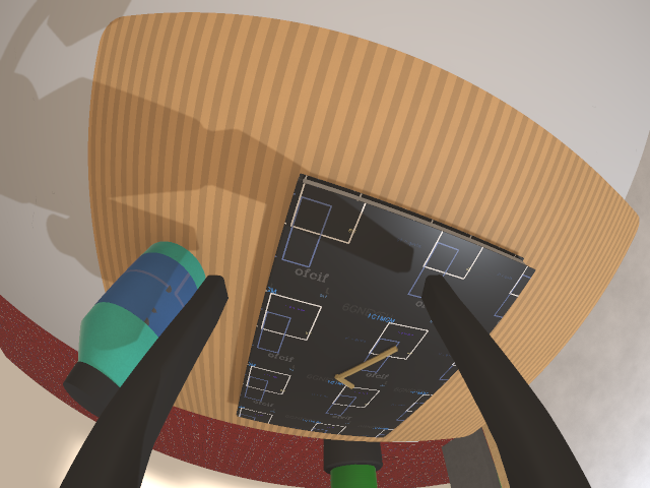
How far must I translate sideways so my jaws align with the hex key in millimetres? Leave out the unit. Count right as positive. 28
Looking at the gripper, is the bottle off to its left or its right? left
For the next grasp on the book, shift left or shift right? right
Looking at the image, does the spot at column 581, row 153 sit to the right of the end effector? Answer yes or no. Yes.
how much to move the arm left or right and up or down so it lines up with the spot at column 191, row 51
(in millimetres) Leave out the unit. Positive means right and up. [-69, 120]
Side of the spot at column 169, row 55 with respect to the end effector: left or right? left
In the wrist-mounted camera's picture, how far above or below the tool's aim does the hex key appear in millimetres? Leave out the unit. Positive means up. -81
